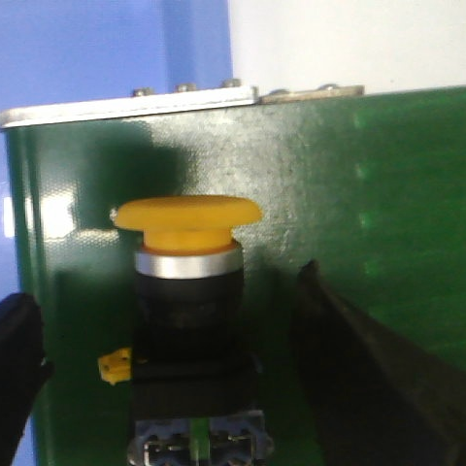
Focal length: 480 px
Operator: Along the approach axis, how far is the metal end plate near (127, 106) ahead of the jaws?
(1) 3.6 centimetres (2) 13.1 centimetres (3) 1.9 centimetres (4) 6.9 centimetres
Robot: (1) 3.6 centimetres
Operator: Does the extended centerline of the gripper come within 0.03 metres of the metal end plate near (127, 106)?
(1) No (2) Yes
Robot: (1) No
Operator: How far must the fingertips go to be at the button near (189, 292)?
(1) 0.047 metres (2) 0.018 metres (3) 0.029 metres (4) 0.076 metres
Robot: (2) 0.018 metres
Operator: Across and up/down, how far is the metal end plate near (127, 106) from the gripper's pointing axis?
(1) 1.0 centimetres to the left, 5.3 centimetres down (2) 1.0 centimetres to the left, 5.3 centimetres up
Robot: (2) 1.0 centimetres to the left, 5.3 centimetres up
